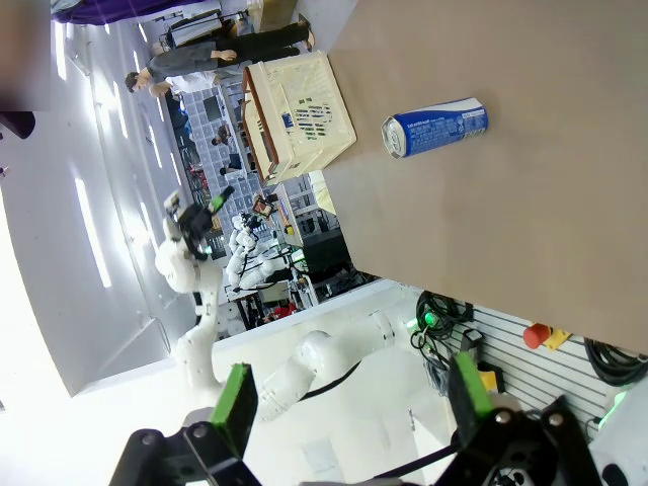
**Question:** Camera-to-spot at x=281, y=369 range?
**Answer:** Around 99.8cm.

**Question:** Tell me the distance from the viewpoint to the spot at x=358, y=197.
**Answer:** Around 92.8cm.

**Question:** How far back from the lens is the spot at x=63, y=264?
**Answer:** Around 215.0cm.

**Question:** How much distance separates the camera from the spot at x=204, y=267?
**Answer:** Around 103.2cm.

**Question:** Need depth of the spot at x=110, y=169 from the camera.
**Answer:** Around 370.4cm.

**Question:** What depth does the camera see the spot at x=421, y=235 at?
**Answer:** Around 68.5cm.

**Question:** Roughly how far is the spot at x=358, y=197 from the spot at x=281, y=369 in the actual scene?
**Answer:** Around 51.8cm.

